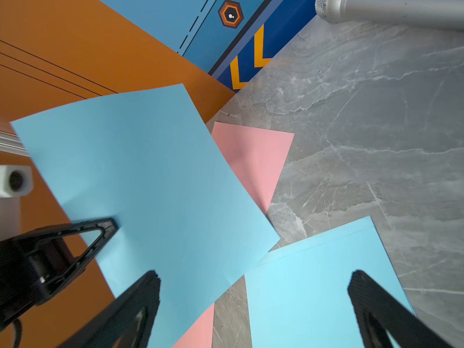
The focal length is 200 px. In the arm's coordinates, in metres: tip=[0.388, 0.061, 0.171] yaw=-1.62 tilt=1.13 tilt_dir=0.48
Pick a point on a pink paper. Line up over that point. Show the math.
Pink paper: pixel (253, 149)
Going straight down, the gripper lands at: (372, 274)
Offset right in the image ≈ -0.173 m
Offset up in the image ≈ 0.205 m
Image right, in the arm's axes = (cos(yaw), sin(yaw)) = (cos(-1.62), sin(-1.62)) = (-0.049, -0.999)
Image up, in the arm's axes = (-sin(yaw), cos(yaw)) = (0.999, -0.049)
Move = offset right * image right + offset up * image up = -0.173 * (-0.049, -0.999) + 0.205 * (0.999, -0.049) = (0.213, 0.163) m
New position = tip + move = (0.388, 0.061) + (0.213, 0.163) = (0.601, 0.224) m
Length of the move = sqrt(0.213^2 + 0.163^2) = 0.268 m
Already lined up (within 0.02 m)? 0.268 >= 0.02, so no
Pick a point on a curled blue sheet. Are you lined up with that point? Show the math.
Curled blue sheet: pixel (128, 158)
Going straight down, the gripper lands at: (372, 274)
Offset right in the image ≈ -0.206 m
Offset up in the image ≈ 0.126 m
Image right, in the arm's axes = (cos(yaw), sin(yaw)) = (cos(-1.62), sin(-1.62)) = (-0.049, -0.999)
Image up, in the arm's axes = (-sin(yaw), cos(yaw)) = (0.999, -0.049)
Move = offset right * image right + offset up * image up = -0.206 * (-0.049, -0.999) + 0.126 * (0.999, -0.049) = (0.136, 0.200) m
New position = tip + move = (0.388, 0.061) + (0.136, 0.200) = (0.524, 0.261) m
Length of the move = sqrt(0.136^2 + 0.200^2) = 0.242 m
Lined up (within 0.02 m)? 0.242 >= 0.02, so no
